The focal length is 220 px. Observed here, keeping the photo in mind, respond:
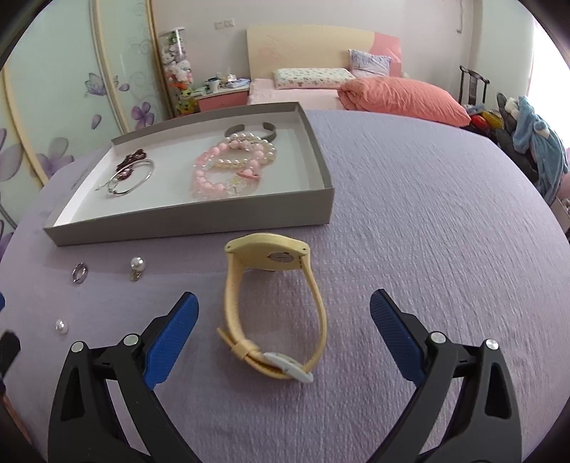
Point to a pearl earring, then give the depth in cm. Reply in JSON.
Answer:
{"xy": [137, 265], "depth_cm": 13.8}

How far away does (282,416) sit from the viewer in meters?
0.084

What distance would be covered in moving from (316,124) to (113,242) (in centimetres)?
29.6

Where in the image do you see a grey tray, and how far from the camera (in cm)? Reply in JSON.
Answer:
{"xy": [200, 217], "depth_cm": 14.7}

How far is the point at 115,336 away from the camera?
0.354 feet

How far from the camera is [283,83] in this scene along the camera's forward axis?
1382 mm

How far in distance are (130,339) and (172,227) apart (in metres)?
0.104

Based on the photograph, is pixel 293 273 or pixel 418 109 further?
pixel 418 109

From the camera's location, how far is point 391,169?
0.700 feet

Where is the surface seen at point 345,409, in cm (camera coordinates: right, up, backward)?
(3.2, -9.4, -8.4)

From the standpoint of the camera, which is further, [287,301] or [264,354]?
[287,301]

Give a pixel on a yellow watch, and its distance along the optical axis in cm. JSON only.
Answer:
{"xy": [274, 303], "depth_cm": 12.8}

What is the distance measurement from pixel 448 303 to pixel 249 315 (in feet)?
0.444

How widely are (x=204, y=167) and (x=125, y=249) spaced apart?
0.370 feet

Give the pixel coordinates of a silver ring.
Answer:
(79, 272)

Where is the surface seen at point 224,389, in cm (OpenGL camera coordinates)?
(-3.2, -8.6, -9.4)

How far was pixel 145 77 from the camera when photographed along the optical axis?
1.252 metres

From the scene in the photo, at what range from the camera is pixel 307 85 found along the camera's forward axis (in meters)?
1.385

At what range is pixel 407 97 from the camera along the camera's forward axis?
2.631ft

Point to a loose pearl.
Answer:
(61,326)

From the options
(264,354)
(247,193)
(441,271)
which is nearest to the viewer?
(264,354)

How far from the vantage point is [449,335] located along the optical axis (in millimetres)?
101
